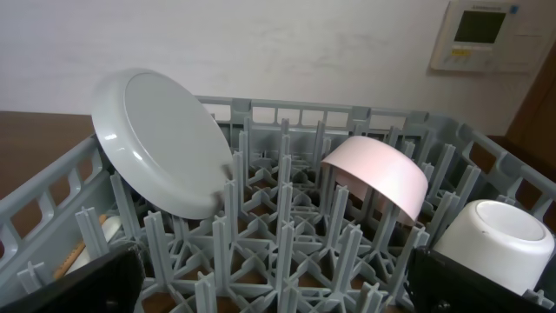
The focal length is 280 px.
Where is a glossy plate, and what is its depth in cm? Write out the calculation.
Pixel: (166, 143)
Edge pixels: (102, 80), (216, 195)
Span in pixels = sqrt((216 - 102)^2 + (195 - 80)^2) = 162 px
Real span: about 15.3 cm
Depth = focal length * real span / span in pixels = 280 * 15.3 / 162 = 26.4 cm
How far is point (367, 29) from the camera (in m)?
0.503
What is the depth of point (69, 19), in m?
0.500
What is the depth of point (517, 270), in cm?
20.3
